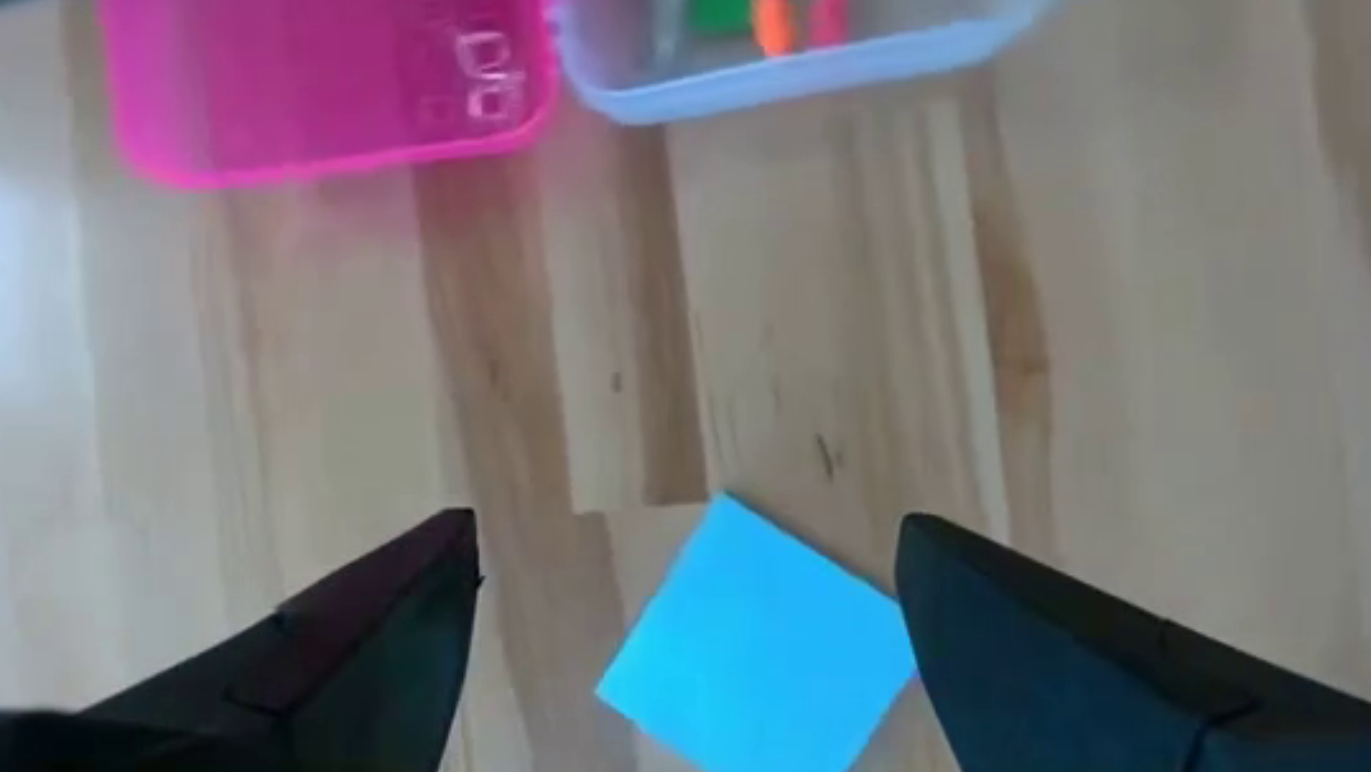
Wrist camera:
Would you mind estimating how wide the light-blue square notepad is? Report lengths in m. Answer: About 0.077 meters.
